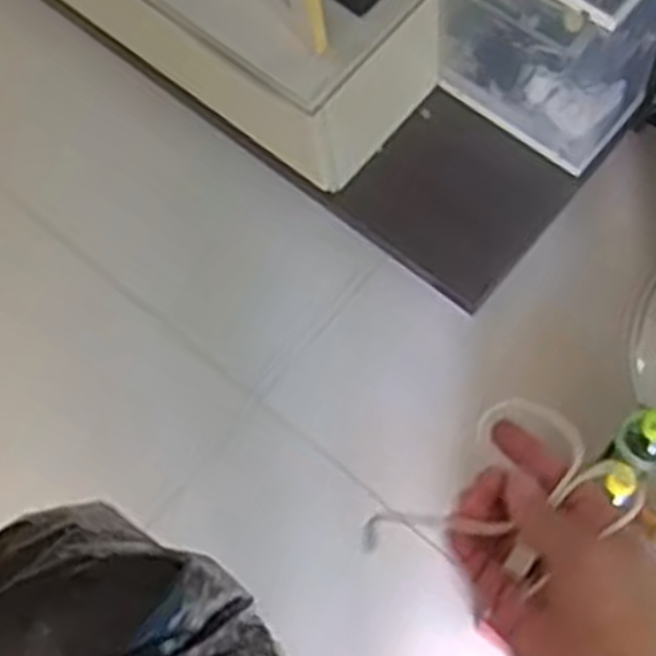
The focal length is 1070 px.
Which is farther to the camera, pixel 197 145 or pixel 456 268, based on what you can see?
pixel 197 145

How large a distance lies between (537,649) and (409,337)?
911 millimetres

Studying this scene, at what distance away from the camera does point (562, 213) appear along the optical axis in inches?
54.52

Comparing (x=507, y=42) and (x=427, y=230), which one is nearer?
(x=507, y=42)

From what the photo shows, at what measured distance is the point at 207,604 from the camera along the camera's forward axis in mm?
623

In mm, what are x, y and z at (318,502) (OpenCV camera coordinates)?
(-11, 212, 1316)

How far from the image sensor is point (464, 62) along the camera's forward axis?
1369mm

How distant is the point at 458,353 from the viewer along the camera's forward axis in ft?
4.364

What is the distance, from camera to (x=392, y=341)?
53.54 inches

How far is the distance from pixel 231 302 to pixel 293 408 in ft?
0.628

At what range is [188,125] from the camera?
5.067 feet

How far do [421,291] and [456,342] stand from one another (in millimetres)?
86

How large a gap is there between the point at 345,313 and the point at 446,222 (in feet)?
0.586

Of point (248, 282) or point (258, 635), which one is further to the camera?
point (248, 282)

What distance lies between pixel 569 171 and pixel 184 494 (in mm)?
636

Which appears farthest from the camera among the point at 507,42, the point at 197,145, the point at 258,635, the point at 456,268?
the point at 197,145

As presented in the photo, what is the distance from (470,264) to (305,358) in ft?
0.807

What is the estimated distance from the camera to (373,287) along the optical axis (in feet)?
4.558

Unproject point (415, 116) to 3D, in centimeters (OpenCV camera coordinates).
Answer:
(11.6, -28.2, 140.8)

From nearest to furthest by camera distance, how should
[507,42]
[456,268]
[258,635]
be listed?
1. [258,635]
2. [507,42]
3. [456,268]

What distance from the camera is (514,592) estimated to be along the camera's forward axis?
1.578 feet

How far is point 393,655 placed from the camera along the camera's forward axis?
1.247 metres

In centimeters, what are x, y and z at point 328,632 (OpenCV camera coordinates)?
(0.1, 35.6, 127.1)
